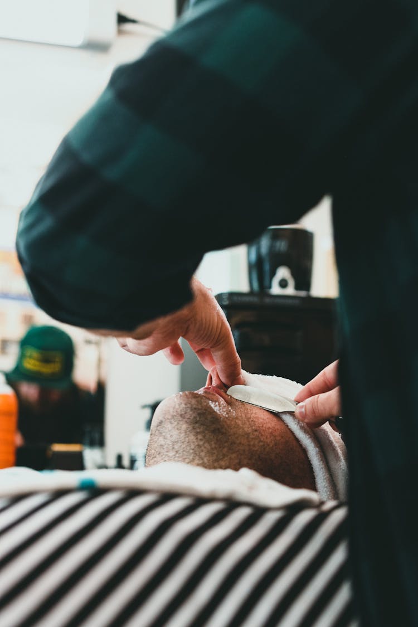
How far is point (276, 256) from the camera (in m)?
2.627
